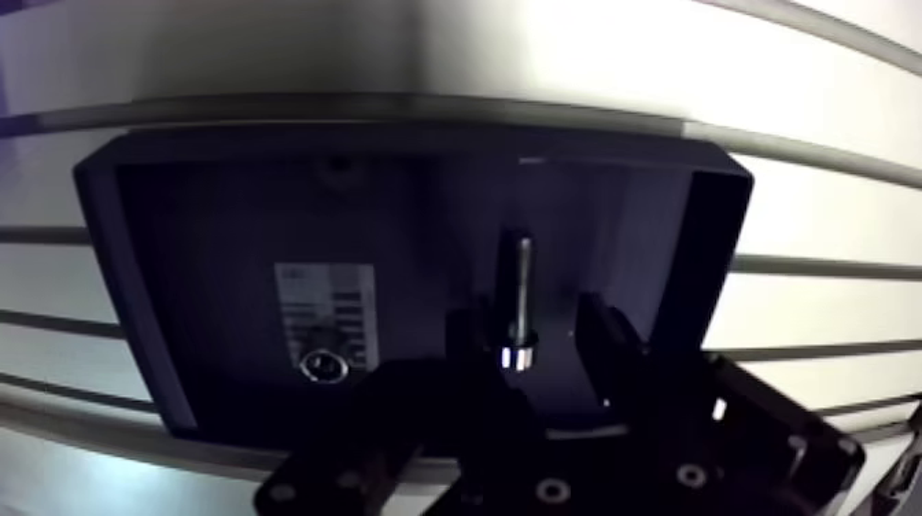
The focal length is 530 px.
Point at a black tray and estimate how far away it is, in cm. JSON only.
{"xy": [699, 233], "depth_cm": 16.4}
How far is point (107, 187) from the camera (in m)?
0.139
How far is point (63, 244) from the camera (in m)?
0.184
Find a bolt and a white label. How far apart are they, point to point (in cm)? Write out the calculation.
Bolt: at (519, 295), depth ≈ 17.6 cm
White label: at (325, 309), depth ≈ 18.9 cm
Difference in the image plane ≈ 6.9 cm
Depth difference = 18.9 - 17.6 = 1.3 cm
Distance = √(difference in the image plane² + depth difference²) = √(6.9² + 1.3²) = 7.0 cm
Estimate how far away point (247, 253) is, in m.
0.177
